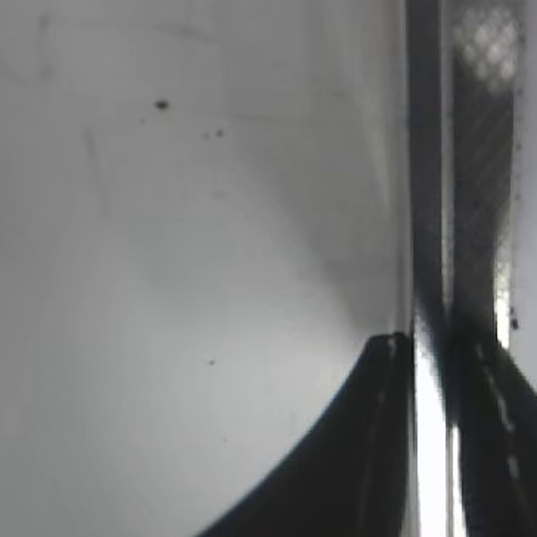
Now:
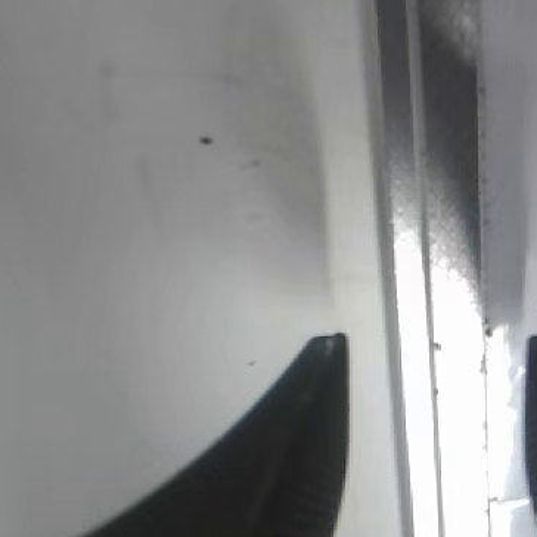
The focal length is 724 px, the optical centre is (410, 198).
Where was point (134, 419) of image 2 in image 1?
[72, 429]
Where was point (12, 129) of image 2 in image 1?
out of view
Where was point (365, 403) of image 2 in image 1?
hidden
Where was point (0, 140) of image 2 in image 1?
out of view
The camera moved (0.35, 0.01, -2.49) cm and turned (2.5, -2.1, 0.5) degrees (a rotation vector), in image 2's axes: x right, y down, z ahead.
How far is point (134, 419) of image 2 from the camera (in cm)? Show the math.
In image 1: (72, 429)
Lens distortion: small
Without the rotation = (72, 429) rotated by (-2.5, 2.1, -0.5) degrees = (101, 463)
Parallax in y = 463 - 419 = 44 px
Pixels from centre = 463 - 198 = 265 px
Depth = (focal length * move down - pixels from centre * move ahead) / parallax = (724 * 0.01 - 265 * (-2.49)) / 44 = (7.24 - (-659.85)) / 44 = 667.09 / 44 = 15.2 cm
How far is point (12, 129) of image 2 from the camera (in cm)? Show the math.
In image 1: out of view, so can't triangulate
Depth ~ 13.0 cm
